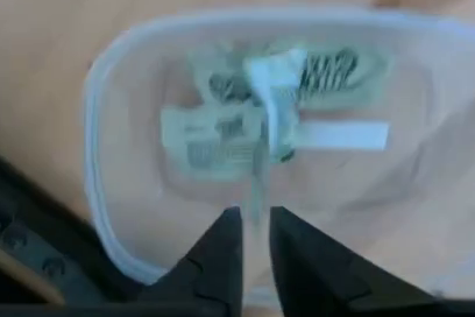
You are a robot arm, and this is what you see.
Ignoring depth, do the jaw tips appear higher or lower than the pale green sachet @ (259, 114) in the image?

In the image, the jaw tips appear lower than the pale green sachet @ (259, 114).

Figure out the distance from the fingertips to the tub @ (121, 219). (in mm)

Estimated at 93 mm.

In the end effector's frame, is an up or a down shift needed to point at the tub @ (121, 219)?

It's down.

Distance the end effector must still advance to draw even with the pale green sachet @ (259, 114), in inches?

Still 1.8 in.

